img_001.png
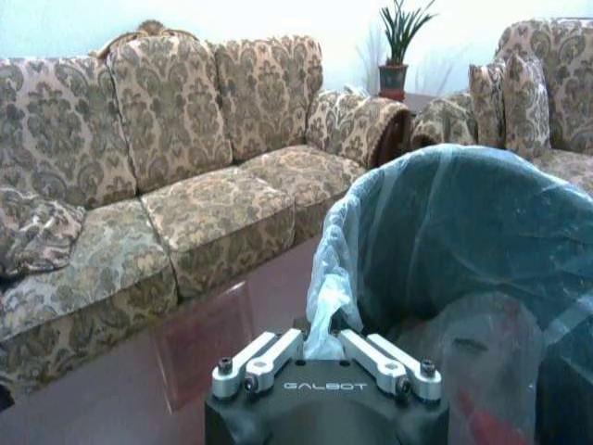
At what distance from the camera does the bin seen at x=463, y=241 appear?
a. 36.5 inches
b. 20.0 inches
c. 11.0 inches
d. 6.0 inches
c. 11.0 inches
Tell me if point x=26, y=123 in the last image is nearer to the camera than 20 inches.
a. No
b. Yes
a. No
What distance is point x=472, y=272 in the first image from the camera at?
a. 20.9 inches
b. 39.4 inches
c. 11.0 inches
c. 11.0 inches
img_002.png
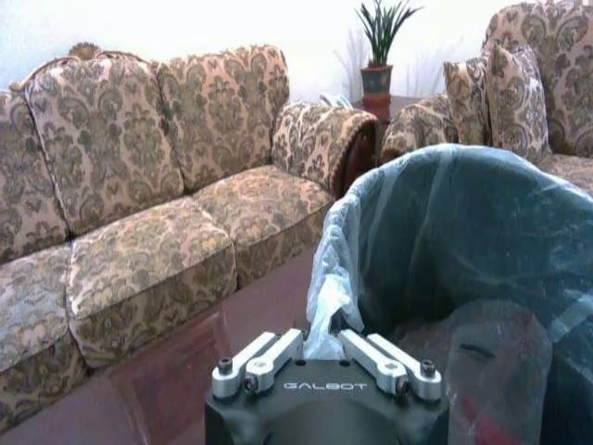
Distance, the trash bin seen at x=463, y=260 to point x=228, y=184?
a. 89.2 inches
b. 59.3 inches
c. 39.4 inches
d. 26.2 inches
b. 59.3 inches
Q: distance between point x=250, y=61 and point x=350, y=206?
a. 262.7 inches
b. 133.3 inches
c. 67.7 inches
c. 67.7 inches
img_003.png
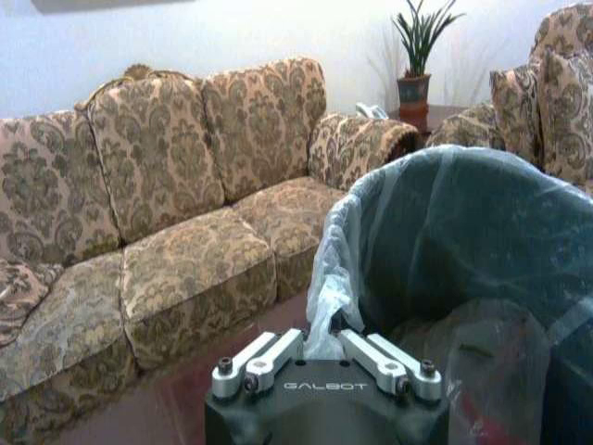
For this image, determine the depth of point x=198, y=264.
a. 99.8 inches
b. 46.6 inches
b. 46.6 inches
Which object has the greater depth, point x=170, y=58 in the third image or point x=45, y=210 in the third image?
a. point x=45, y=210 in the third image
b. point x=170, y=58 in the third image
b. point x=170, y=58 in the third image
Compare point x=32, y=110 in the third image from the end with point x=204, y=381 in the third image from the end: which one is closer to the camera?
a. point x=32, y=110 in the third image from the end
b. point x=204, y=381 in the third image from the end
b. point x=204, y=381 in the third image from the end
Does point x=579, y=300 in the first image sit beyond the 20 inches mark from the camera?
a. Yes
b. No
b. No
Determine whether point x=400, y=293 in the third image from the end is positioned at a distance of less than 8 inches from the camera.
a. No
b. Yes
a. No
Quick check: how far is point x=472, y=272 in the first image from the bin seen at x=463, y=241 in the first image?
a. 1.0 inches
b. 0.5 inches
a. 1.0 inches
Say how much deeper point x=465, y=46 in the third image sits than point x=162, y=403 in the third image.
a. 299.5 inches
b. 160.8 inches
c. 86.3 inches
c. 86.3 inches
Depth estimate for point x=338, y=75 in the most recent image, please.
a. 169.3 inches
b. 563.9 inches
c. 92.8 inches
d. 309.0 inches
c. 92.8 inches
